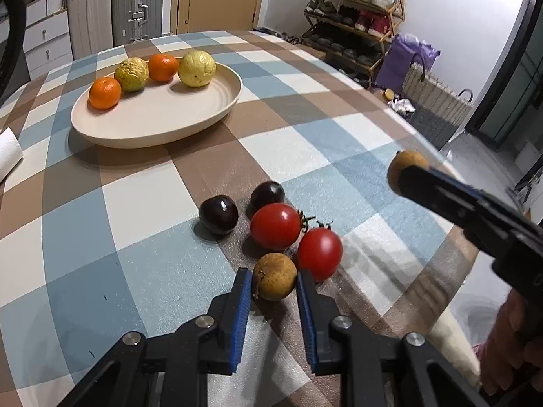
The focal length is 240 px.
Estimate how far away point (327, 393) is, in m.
0.12
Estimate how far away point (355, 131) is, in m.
0.32
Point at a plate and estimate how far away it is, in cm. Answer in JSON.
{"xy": [165, 112], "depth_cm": 26.1}
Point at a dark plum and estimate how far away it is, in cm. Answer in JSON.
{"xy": [217, 211], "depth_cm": 17.1}
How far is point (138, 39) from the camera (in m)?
1.35
